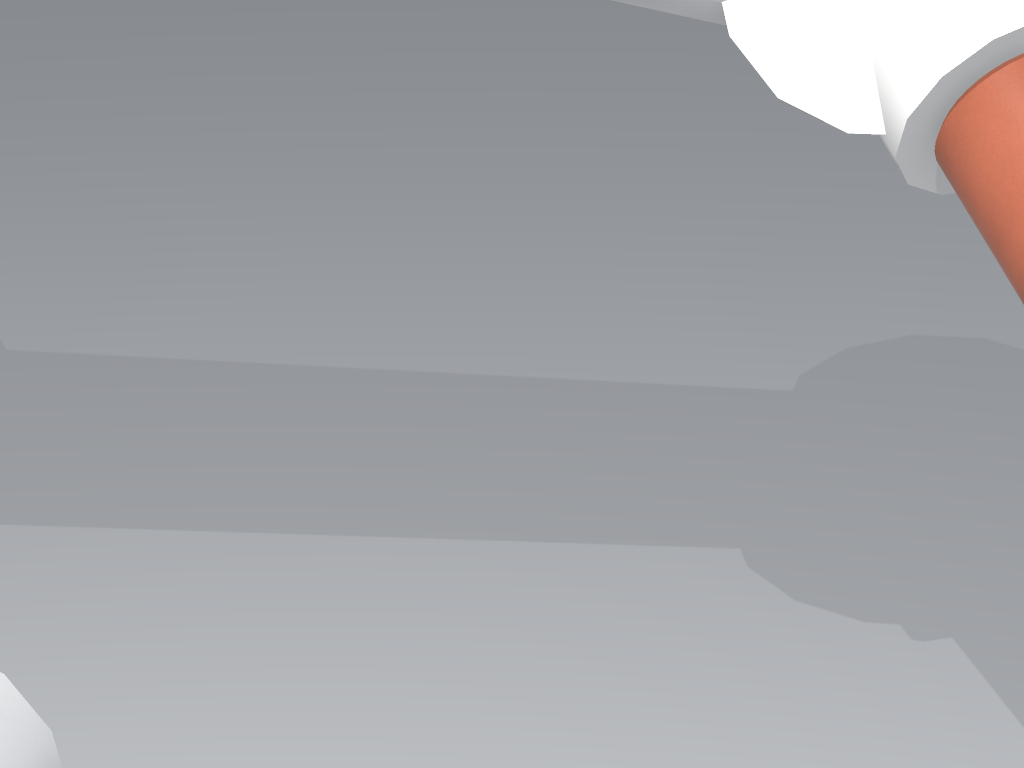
> Which one is less deep in the scene, point [1016, 286] or point [974, 239]? Answer in a sentence.
That would be point [1016, 286].
> Quick one: point [971, 426] or point [1007, 3], which is farther out from the camera? Answer in a sentence.
Point [971, 426] is the more distant one.
> Camera-to-point [295, 529] range? Roughly is fine. Tell me briefly.
1.5 meters.
> Looking at this photo, what's the depth of point [107, 200]? Roughly is fine. Tell me briefly.
Roughly 2.2 meters.
> How far off is point [508, 70] from point [1016, 286]? Roughly is fine. Tell me briefly.
roughly 1.8 meters
> Need depth of point [508, 70] from the camera. Roughly is fine. Tell me briefly.
2.6 meters, roughly.
